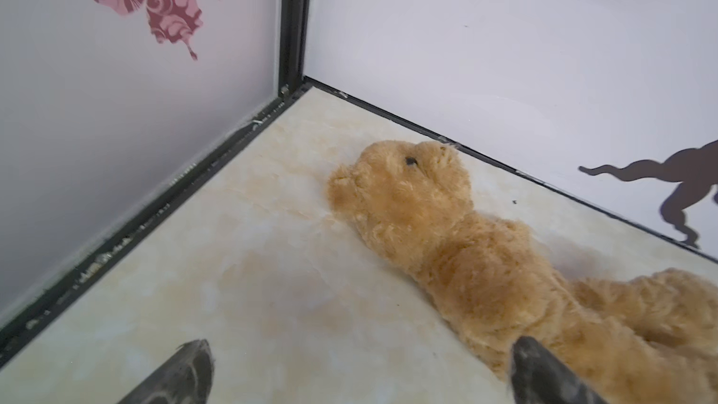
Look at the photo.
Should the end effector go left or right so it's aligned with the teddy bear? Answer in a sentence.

With respect to the fingers, the teddy bear is located on the right.

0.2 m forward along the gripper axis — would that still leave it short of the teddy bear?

No

